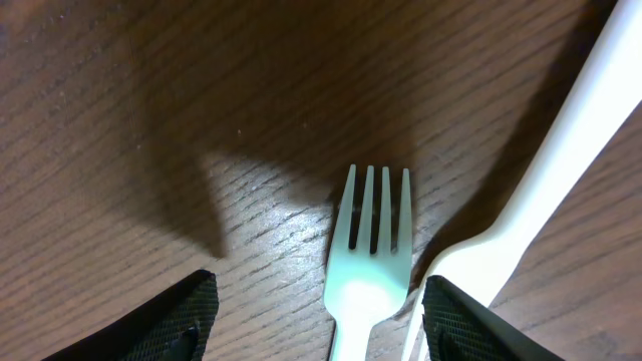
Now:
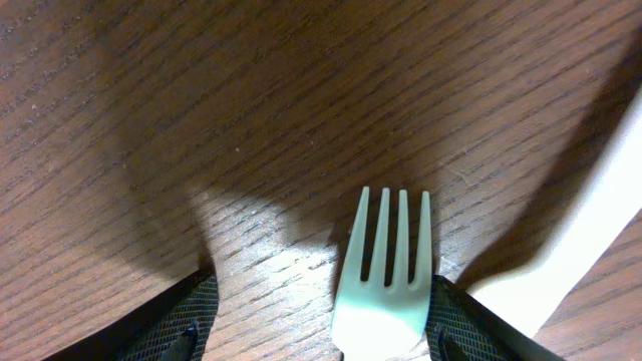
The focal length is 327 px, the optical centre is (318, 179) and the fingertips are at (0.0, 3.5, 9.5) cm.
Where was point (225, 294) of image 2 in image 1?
[227, 266]
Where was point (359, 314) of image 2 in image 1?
[349, 285]
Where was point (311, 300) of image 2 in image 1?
[305, 272]
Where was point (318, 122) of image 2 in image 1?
[310, 108]
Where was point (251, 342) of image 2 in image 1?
[251, 313]
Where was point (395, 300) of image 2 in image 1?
[380, 271]
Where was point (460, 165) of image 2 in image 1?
[436, 145]
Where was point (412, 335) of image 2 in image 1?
[395, 304]
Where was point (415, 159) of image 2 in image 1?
[396, 140]
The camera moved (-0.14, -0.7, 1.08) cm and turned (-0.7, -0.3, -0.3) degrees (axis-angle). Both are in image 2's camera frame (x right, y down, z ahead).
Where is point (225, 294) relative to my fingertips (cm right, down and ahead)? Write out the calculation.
Same point in image 1: (227, 266)
Lens distortion: small
With the camera's turn undone = (227, 266) rotated by (0.7, 0.3, 0.3) degrees = (229, 261)
Parallax in y = 261 - 294 = -33 px
Pixels from centre = 261 - 179 = 82 px
Depth = (focal length · move down - pixels from centre · move ahead) / parallax = (327 · (-0.7) - 82 · 1.08) / (-33) = (-228.9 - 88.56) / (-33) = -317.46 / (-33) = 9.6 cm
Right of the camera = (x - centre x) · depth / focal length = (225 - 318) · 9.6 / 327 = -2.7 cm
Down from the camera = (y - centre y) · depth / focal length = (294 - 179) · 9.6 / 327 = 3.4 cm
From the fingertips = (right, down, depth) - fingertips = (-2.7, 3.4, 9.6) - (0.0, 3.5, 9.5) = (-2.7, -0.1, 0.1) cm
Between the fingers? maybe
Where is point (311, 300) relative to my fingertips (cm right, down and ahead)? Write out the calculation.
Same point in image 1: (305, 272)
Lens distortion: small
With the camera's turn undone = (305, 272) rotated by (0.7, 0.3, 0.3) degrees = (306, 268)
Parallax in y = 268 - 300 = -32 px
Pixels from centre = 268 - 179 = 89 px
Depth = (focal length · move down - pixels from centre · move ahead) / parallax = (327 · (-0.7) - 89 · 1.08) / (-32) = (-228.9 - 96.12) / (-32) = -325.02 / (-32) = 10.2 cm
Right of the camera = (x - centre x) · depth / focal length = (311 - 318) · 10.2 / 327 = -0.2 cm
Down from the camera = (y - centre y) · depth / focal length = (300 - 179) · 10.2 / 327 = 3.8 cm
From the fingertips = (right, down, depth) - fingertips = (-0.2, 3.8, 10.2) - (0.0, 3.5, 9.5) = (-0.2, 0.3, 0.7) cm
Between the fingers? maybe
